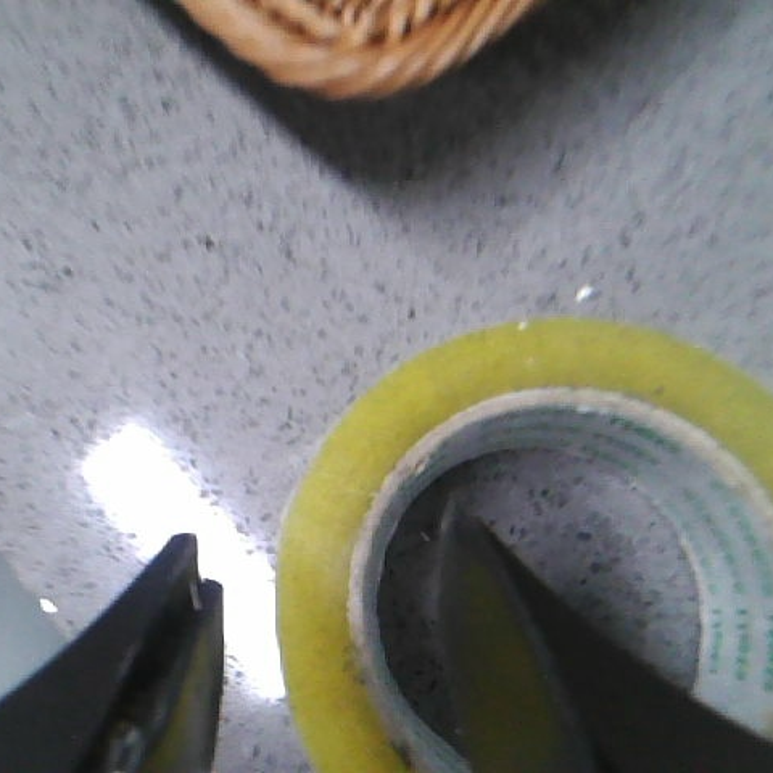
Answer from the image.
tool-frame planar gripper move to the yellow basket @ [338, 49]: 0.2 cm right and 7.5 cm up.
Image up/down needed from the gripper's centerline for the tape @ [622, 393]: Up.
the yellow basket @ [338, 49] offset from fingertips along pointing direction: 7.9 cm.
